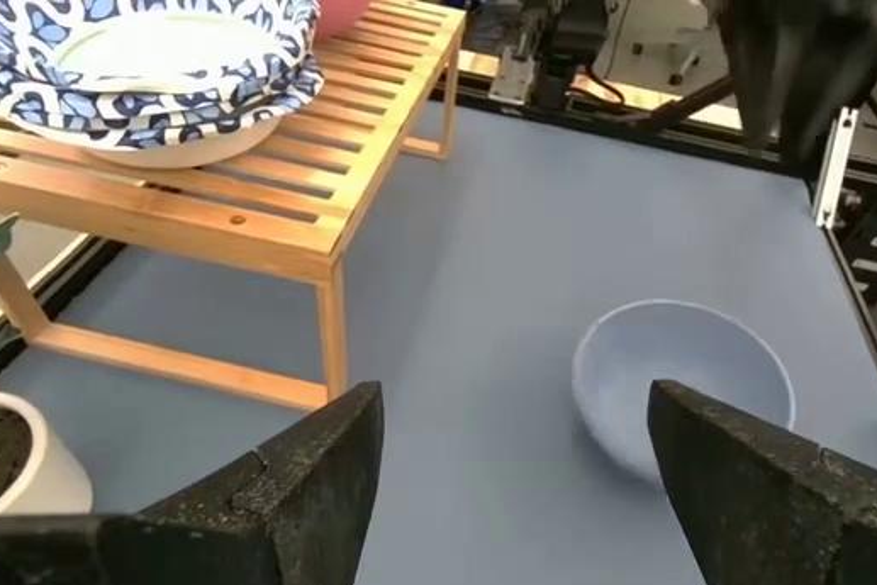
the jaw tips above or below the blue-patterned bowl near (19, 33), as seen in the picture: Below
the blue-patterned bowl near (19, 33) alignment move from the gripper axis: Left 26.0 centimeters, then up 9.7 centimeters
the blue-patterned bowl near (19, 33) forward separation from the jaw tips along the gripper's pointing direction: 23.9 centimeters
